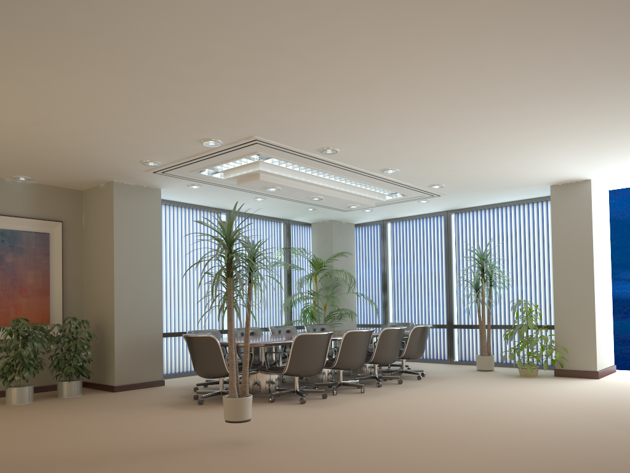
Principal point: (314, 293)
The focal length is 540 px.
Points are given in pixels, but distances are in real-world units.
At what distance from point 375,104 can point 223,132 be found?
1.72 m

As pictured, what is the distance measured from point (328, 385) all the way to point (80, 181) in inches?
182

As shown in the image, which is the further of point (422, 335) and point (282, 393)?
point (422, 335)

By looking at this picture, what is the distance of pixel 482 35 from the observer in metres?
3.83

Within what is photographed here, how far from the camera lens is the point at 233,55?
4.06 m

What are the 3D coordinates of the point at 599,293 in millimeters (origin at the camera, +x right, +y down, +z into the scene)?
(4434, -13, 8455)

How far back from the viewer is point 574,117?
555 centimetres

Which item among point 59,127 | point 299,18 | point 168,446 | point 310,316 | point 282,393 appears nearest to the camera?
point 299,18

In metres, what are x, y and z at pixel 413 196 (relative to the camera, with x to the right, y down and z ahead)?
(1.69, -1.68, 9.36)

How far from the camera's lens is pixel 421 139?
6175 mm

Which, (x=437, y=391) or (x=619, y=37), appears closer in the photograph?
(x=619, y=37)

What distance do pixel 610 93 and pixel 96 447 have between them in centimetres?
551

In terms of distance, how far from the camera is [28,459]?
4.25 m

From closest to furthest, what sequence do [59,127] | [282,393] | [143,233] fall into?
1. [59,127]
2. [282,393]
3. [143,233]

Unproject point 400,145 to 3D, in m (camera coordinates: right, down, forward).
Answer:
(1.01, -1.75, 6.37)

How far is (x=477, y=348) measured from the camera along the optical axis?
1052 cm

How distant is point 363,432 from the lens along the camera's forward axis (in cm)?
498

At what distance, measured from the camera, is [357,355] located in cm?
721

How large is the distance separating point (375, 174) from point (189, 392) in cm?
403

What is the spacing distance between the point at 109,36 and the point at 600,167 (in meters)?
6.65

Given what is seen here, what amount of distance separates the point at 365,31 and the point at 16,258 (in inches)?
242

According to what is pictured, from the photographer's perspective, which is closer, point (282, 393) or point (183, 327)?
point (282, 393)

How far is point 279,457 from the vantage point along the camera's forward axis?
4161 mm
